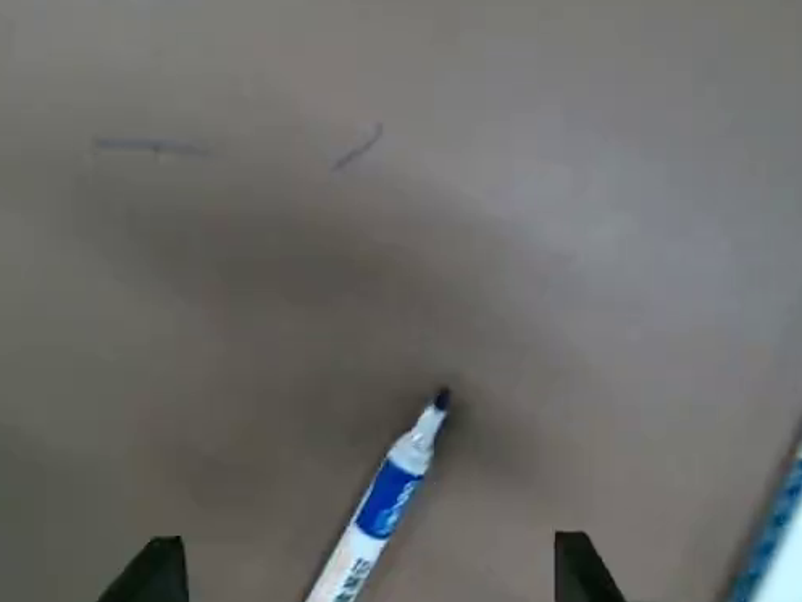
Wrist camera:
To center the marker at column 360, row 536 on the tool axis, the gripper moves 0.4in left and 1.2in down.
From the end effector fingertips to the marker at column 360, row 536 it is 2.8in.
